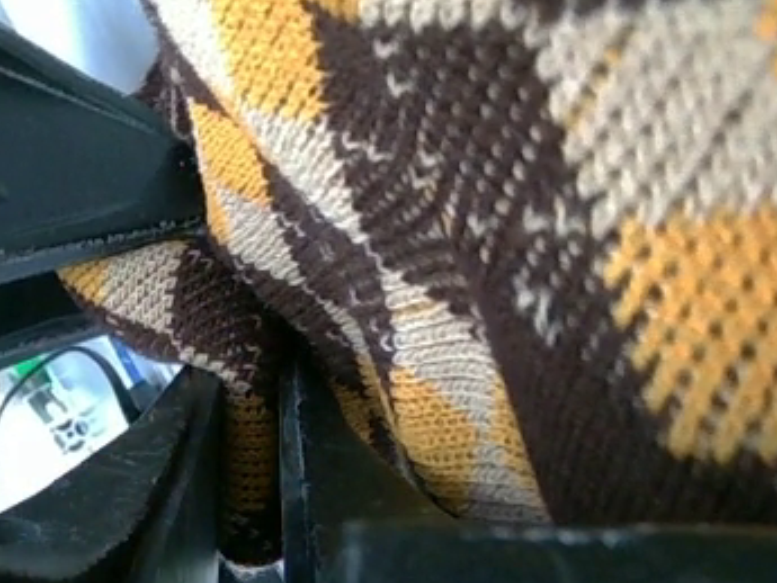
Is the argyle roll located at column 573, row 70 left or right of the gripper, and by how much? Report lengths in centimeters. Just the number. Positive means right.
2.3
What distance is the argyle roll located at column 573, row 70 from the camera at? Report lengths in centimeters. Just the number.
5.5
